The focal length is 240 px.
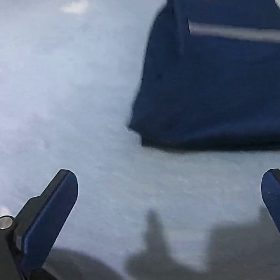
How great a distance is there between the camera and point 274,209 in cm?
9.1

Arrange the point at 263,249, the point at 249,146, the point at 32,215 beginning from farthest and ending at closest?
the point at 249,146, the point at 263,249, the point at 32,215

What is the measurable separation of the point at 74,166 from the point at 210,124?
0.456 ft

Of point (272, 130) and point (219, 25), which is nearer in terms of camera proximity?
point (272, 130)

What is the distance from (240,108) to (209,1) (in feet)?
0.866

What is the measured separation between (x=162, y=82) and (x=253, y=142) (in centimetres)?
11.6

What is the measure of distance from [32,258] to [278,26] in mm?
429

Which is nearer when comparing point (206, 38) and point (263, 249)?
point (263, 249)

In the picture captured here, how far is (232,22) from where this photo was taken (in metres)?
0.323

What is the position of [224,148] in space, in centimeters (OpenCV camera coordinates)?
(8.5, 0.9, 23.6)

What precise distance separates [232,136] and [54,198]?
6.96 inches

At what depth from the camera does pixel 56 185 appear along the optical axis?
99mm

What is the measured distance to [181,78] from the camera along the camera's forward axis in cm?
25.8

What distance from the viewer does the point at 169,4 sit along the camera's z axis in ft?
1.320

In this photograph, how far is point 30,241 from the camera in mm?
72

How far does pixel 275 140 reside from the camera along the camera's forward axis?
0.218 meters

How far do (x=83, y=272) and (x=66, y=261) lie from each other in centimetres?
1.7

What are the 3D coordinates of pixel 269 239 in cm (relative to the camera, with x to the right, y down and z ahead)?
(10.6, 8.9, 17.1)

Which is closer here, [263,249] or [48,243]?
[48,243]

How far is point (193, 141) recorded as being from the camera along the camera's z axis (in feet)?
0.742

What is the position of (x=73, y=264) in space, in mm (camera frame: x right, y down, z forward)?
(-57, 102, 173)

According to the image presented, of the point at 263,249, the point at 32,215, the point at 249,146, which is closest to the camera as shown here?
the point at 32,215

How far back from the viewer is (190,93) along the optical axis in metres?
0.244
